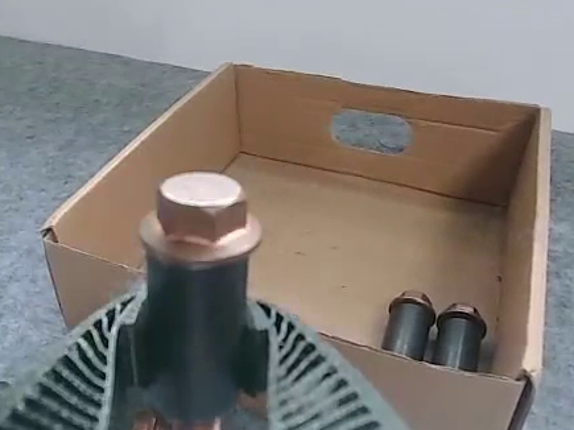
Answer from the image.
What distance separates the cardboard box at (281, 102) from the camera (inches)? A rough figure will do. It's about 15 in away.
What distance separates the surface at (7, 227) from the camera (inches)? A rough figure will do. It's about 13 in away.
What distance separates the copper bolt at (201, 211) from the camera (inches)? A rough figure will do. It's about 4 in away.
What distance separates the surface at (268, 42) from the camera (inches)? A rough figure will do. It's about 19 in away.
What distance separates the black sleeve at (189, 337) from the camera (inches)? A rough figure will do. It's about 4 in away.
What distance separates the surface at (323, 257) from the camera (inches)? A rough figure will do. It's about 13 in away.
